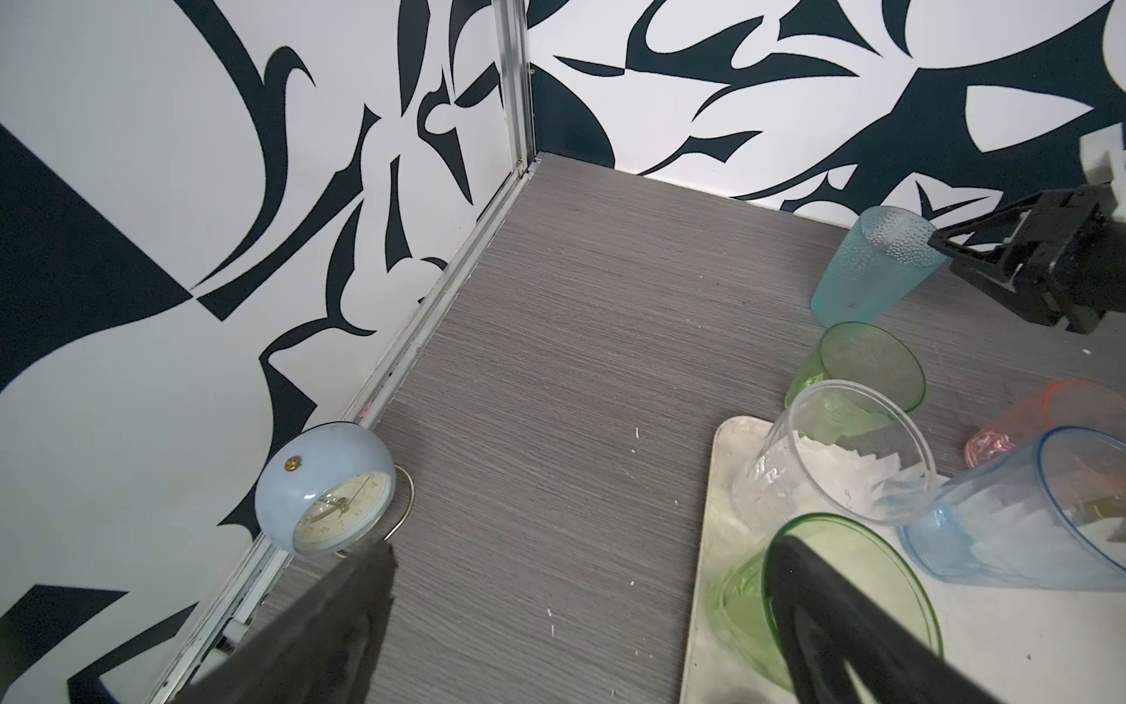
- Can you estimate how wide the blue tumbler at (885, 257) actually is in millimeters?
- Just about 76 mm.
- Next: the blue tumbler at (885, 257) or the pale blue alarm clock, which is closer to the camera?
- The pale blue alarm clock, by the look of it.
